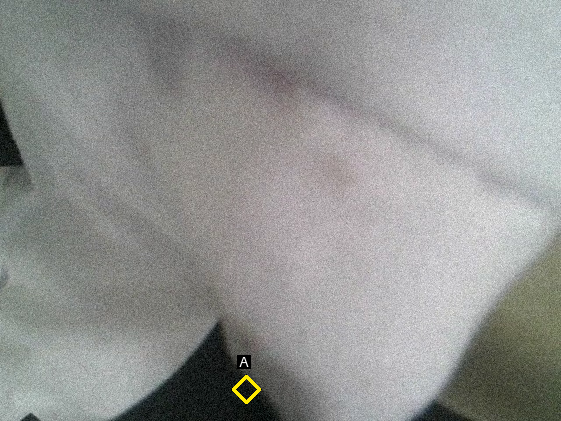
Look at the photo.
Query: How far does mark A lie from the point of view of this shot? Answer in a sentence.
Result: Seen from the camera, mark A lies at a depth of 68 mm.
